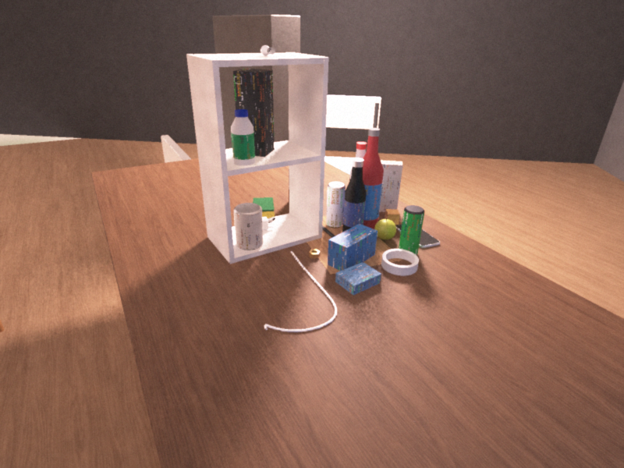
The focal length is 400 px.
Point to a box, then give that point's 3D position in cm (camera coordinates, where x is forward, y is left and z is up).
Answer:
(358,278), at (94.0, -10.9, -10.4)

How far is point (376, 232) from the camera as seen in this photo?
1052mm

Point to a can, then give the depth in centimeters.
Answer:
(248, 226), 103.3 centimeters

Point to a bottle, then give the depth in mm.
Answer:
[372, 179], 1128 mm

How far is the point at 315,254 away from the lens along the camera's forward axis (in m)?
1.059

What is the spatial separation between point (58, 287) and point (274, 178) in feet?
4.416

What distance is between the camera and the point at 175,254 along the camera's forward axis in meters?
1.070

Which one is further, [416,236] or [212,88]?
[416,236]

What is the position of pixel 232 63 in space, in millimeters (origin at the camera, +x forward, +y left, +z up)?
(832, 165, 355)

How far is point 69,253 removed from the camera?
2376 millimetres

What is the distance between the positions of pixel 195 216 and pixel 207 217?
7.34 inches

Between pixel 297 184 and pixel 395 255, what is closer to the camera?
pixel 395 255

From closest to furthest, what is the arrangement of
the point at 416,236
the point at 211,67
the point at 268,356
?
1. the point at 268,356
2. the point at 211,67
3. the point at 416,236

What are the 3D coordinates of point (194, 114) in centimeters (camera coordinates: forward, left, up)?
(99.0, 29.1, 29.7)

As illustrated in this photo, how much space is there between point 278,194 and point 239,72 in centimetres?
57.0

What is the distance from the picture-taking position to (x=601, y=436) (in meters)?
0.616

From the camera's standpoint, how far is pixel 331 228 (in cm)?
122.6

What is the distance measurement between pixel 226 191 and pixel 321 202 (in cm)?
28.7

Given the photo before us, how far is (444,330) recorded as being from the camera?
824 millimetres

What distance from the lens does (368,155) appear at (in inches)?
44.08
